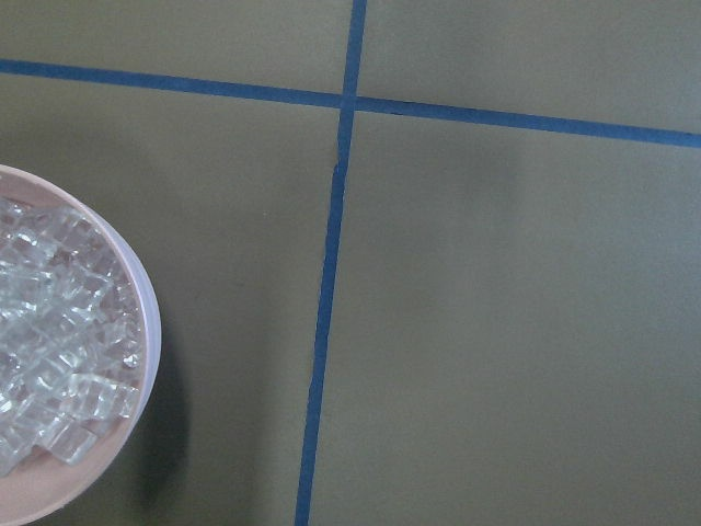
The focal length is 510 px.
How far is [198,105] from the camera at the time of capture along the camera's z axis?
0.37m

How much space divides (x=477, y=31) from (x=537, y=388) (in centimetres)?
26.3

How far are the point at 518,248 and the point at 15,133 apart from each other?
37.5 centimetres

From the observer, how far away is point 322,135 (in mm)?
367

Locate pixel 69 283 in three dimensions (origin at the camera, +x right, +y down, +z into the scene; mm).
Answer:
(-174, 13, 311)

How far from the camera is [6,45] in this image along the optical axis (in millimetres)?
366

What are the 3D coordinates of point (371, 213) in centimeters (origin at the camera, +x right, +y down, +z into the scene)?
(1.5, -3.5, 36.8)

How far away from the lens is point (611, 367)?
1.212 feet

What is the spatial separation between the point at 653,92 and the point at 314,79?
0.808ft

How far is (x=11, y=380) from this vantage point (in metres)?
0.30

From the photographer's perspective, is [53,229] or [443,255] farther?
[443,255]

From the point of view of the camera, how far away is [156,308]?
0.31 m

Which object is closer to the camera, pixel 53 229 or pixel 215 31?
pixel 53 229

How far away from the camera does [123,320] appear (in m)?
0.32

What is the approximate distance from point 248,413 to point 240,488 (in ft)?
0.18

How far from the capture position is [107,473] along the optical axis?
1.209ft

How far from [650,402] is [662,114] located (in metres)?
0.21

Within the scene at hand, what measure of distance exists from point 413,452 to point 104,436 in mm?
209

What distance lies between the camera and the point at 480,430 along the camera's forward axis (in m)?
0.37

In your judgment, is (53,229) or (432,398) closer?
(53,229)

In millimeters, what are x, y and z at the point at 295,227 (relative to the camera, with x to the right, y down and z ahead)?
(-41, -25, 368)
